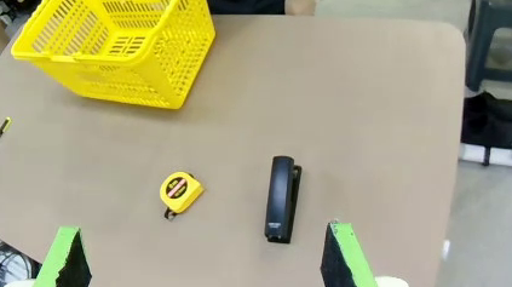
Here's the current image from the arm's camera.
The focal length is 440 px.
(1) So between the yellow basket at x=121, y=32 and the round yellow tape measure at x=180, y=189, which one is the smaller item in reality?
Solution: the round yellow tape measure
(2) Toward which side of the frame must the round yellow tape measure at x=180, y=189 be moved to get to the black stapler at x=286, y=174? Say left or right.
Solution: right
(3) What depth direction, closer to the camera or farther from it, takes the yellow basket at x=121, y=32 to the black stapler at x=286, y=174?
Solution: closer
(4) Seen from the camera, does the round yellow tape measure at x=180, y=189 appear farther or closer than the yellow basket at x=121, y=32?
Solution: closer
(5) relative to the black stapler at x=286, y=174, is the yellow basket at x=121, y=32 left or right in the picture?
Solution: left
